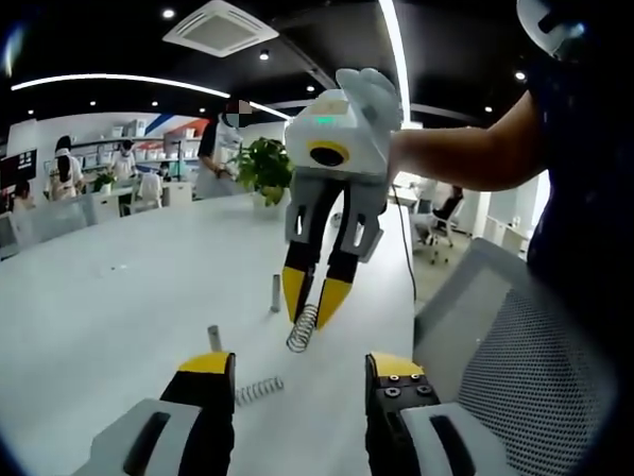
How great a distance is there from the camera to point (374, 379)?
0.259ft

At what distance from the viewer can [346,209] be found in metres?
0.185

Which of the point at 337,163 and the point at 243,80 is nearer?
the point at 337,163

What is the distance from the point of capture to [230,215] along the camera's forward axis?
0.923 meters

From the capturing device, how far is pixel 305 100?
4.801 meters

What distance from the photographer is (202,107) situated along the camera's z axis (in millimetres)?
4349

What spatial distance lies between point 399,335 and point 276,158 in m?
0.684

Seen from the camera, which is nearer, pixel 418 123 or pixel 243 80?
pixel 243 80

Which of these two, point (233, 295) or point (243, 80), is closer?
point (233, 295)

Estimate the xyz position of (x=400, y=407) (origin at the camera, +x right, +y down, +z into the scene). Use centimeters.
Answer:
(3.1, 6.0, 6.0)

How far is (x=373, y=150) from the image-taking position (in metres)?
0.135

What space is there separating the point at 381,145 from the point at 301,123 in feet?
0.182

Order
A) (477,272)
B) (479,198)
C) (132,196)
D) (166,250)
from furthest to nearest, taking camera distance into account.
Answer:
(479,198)
(132,196)
(166,250)
(477,272)

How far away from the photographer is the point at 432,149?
24.3 cm

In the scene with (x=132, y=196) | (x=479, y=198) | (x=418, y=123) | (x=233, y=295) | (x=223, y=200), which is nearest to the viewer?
(x=233, y=295)

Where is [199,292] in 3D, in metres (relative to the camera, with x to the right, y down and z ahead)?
(-0.201, 0.092, 0.339)

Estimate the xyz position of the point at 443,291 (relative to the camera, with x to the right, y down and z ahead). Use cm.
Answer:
(20.0, 8.1, 30.8)

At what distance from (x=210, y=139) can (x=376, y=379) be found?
1728 mm

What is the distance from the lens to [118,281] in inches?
12.42

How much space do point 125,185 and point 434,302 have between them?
339.7cm

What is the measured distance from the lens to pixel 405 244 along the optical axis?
2.323 ft

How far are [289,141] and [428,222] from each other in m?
3.699

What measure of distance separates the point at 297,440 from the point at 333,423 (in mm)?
39
